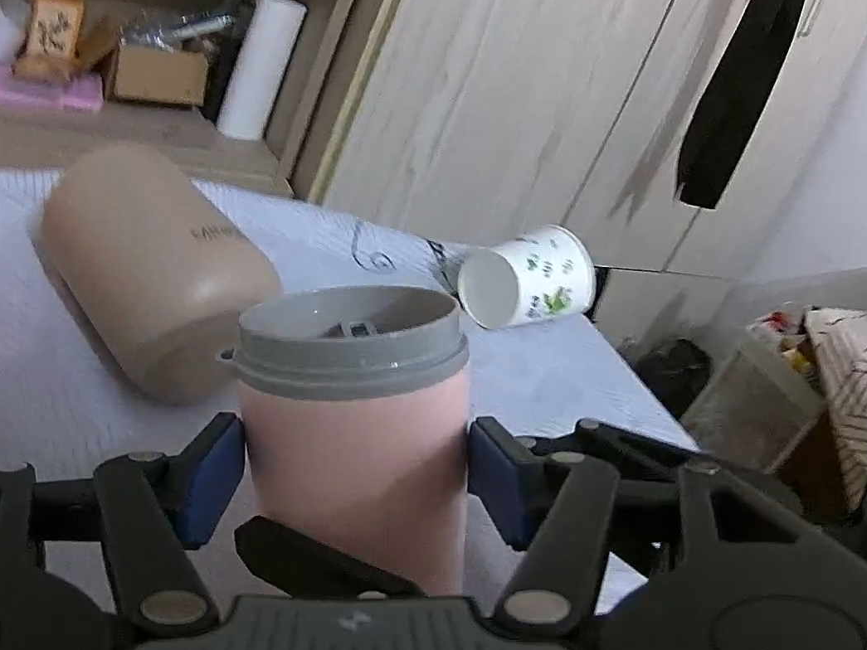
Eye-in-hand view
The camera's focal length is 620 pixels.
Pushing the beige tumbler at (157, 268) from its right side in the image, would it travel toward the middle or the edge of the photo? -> The edge
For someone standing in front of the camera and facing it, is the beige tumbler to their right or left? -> Right
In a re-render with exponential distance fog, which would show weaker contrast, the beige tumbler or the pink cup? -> The beige tumbler
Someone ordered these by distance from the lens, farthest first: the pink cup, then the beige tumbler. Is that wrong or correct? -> Wrong
